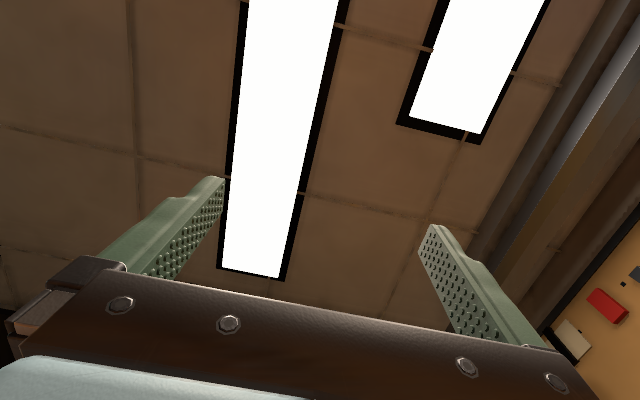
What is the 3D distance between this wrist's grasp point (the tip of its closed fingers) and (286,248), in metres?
2.027

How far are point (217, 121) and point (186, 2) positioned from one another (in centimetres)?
61.9

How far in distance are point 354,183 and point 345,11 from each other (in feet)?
3.225

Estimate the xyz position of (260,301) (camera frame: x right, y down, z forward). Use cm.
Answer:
(-1.3, 2.3, 6.2)

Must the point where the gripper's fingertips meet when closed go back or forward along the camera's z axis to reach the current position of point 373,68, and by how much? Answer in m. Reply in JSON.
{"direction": "forward", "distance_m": 1.443}

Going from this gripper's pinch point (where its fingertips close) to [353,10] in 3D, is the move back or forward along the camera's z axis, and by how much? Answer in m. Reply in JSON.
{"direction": "forward", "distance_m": 1.327}

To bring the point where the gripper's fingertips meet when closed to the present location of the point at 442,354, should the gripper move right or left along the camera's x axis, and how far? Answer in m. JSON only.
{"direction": "right", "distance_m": 0.023}

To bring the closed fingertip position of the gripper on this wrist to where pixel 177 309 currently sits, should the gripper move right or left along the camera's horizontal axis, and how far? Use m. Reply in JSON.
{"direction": "left", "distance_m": 0.032}

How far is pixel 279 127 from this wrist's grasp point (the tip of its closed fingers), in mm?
1628

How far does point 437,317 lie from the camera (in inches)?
94.82

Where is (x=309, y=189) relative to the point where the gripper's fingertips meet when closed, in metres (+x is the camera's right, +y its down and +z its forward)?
(-0.076, -0.082, 1.774)

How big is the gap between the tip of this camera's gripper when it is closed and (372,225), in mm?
1929

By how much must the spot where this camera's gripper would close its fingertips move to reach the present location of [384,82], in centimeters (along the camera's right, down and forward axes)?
(37.1, -69.2, 147.2)

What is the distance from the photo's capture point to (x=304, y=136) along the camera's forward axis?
1.716m

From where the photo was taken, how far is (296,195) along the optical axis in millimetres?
1938

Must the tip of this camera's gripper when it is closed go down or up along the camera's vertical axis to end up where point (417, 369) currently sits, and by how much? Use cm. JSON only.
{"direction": "down", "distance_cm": 2.4}

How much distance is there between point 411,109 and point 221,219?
4.853 feet

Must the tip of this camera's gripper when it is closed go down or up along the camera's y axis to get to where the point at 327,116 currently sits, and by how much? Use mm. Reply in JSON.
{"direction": "up", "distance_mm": 521}

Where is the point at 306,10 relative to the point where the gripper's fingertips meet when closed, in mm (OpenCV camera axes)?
(-73, -983, 1286)

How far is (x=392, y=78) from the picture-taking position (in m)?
1.615
